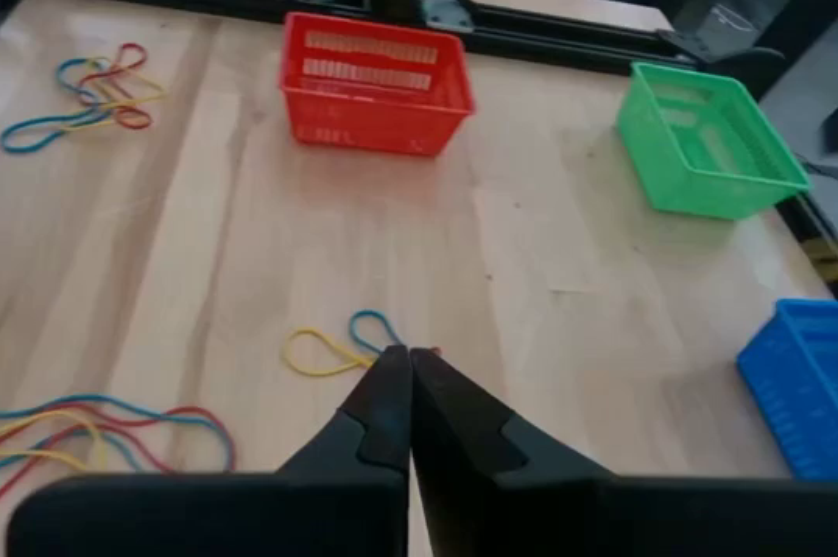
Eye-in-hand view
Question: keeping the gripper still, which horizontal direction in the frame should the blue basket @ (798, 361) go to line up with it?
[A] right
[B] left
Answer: B

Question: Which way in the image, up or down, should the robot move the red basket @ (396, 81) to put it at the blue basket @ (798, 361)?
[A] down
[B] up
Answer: A

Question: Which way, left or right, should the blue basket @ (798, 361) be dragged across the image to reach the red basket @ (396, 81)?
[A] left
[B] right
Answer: A

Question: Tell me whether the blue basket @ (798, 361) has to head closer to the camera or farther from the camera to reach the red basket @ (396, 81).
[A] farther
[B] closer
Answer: A

